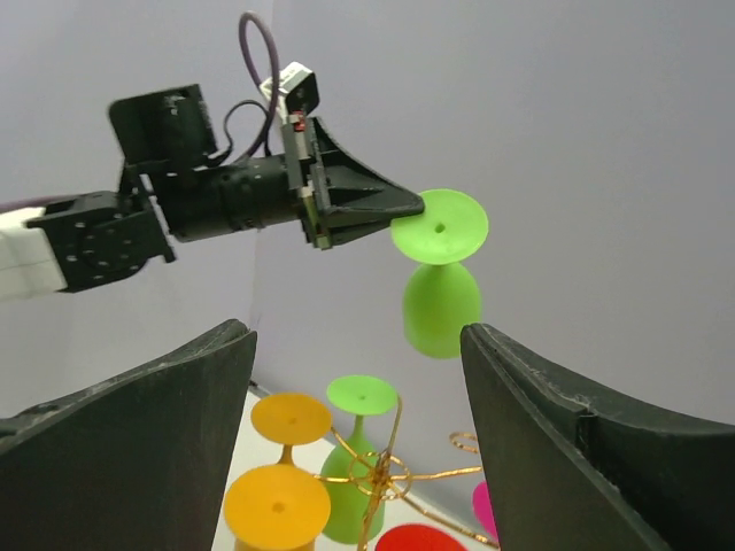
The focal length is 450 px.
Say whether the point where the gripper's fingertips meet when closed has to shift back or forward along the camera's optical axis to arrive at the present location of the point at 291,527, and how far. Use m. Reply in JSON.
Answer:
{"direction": "forward", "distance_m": 0.154}

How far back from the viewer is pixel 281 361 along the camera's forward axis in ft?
3.429

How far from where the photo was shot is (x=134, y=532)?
0.076 meters

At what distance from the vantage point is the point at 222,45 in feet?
2.664

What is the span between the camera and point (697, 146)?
52.6 cm

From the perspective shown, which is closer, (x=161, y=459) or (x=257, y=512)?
(x=161, y=459)

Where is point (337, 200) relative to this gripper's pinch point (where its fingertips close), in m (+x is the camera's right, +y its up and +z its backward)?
(-0.019, 0.076, -0.209)

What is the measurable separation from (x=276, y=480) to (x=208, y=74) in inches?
28.70

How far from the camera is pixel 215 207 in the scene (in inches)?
13.99

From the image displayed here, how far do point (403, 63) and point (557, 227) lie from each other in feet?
1.181

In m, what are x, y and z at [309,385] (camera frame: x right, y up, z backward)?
(-0.122, -0.251, -1.003)

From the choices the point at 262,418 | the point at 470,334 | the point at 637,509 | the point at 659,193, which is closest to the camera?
the point at 637,509

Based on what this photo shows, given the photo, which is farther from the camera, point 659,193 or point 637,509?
point 659,193

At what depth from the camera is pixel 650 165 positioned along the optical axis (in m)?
0.556

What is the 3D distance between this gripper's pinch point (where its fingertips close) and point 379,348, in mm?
722

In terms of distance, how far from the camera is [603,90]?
1.872 ft

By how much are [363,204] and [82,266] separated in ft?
0.698

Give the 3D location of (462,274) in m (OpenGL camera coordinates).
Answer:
(0.084, -0.002, -0.387)

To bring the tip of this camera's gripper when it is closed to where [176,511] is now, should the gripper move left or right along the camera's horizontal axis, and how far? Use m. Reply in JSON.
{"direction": "left", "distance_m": 0.035}

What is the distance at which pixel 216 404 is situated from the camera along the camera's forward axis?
11.2 cm

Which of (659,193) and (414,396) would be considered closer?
(659,193)

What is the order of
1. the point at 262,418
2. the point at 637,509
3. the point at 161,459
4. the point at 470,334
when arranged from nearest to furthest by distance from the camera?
1. the point at 637,509
2. the point at 161,459
3. the point at 470,334
4. the point at 262,418

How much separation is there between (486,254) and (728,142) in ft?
1.051

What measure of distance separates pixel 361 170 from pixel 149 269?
2.029 feet

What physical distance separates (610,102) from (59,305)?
2.858 ft

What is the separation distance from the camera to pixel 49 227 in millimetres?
306

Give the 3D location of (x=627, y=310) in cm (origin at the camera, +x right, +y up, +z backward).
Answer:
(35.2, -5.1, -59.8)
